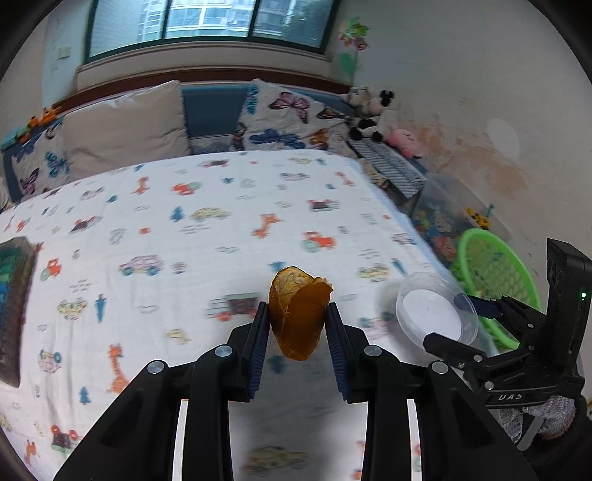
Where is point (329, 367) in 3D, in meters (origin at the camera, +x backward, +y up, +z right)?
(-0.188, -0.105, 0.031)

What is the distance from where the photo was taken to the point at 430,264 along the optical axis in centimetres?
31.2

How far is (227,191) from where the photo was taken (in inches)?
12.94

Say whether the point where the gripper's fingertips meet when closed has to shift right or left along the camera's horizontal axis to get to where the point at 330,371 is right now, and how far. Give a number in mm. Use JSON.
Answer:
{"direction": "right", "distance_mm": 32}

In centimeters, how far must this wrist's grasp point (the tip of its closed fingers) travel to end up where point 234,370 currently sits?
6.4

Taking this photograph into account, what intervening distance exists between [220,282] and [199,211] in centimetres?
12.0

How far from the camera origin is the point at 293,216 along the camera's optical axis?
0.317 m

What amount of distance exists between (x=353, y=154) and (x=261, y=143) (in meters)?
0.463

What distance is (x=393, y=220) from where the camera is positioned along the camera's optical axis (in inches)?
14.60

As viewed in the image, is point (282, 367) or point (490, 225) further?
point (490, 225)

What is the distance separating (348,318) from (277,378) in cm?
9.7

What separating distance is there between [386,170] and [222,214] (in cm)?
99.2

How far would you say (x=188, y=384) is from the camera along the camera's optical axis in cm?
6.3

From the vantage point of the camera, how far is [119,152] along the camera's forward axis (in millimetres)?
660

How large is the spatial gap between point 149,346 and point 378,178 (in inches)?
43.98

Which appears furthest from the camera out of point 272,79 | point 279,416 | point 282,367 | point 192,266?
point 272,79

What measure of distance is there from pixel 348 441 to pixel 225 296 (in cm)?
18.0

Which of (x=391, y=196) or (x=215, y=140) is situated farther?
(x=391, y=196)

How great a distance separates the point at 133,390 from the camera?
48 mm

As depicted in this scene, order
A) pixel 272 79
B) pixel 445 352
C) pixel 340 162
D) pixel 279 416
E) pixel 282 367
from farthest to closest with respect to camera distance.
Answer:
pixel 272 79
pixel 340 162
pixel 282 367
pixel 279 416
pixel 445 352

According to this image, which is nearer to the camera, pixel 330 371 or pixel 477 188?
pixel 330 371

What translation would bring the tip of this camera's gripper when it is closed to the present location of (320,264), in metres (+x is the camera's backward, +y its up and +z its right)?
(-0.139, 0.020, 0.030)

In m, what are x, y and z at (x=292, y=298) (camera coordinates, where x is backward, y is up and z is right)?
(-0.110, -0.023, -0.001)

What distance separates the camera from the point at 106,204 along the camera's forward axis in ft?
0.846

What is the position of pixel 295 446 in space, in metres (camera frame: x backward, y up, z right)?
(-0.134, -0.156, 0.000)

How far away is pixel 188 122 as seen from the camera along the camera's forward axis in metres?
0.858

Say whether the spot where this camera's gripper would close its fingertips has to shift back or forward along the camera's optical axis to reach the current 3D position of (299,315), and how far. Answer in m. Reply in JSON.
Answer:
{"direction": "back", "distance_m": 0.019}
